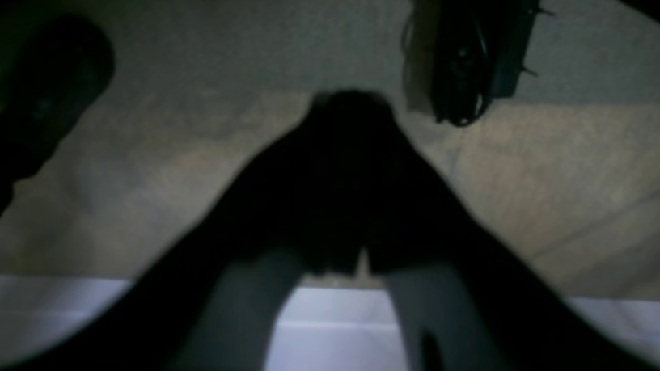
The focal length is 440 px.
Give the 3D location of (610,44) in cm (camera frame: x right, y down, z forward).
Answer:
(42.0, -21.2, 63.1)

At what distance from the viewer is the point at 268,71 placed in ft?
2.25

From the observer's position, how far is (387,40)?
639 millimetres

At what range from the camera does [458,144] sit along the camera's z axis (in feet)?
2.54

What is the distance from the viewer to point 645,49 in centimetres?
63.5

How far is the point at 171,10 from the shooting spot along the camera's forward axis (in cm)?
62.3

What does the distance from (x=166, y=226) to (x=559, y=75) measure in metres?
0.82

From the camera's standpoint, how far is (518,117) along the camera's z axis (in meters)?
0.73

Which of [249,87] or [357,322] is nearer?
[249,87]

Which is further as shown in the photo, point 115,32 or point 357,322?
point 357,322

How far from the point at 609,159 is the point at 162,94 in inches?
31.41

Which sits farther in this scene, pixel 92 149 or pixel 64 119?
pixel 92 149

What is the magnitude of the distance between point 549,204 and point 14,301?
1206 millimetres

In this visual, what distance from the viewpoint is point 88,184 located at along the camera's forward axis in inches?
35.10

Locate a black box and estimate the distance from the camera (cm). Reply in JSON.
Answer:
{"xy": [488, 32], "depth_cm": 56.0}

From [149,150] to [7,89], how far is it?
0.796ft

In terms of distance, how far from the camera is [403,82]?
0.69m

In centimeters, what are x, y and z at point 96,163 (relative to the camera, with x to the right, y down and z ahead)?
(-44.7, -4.3, 84.9)
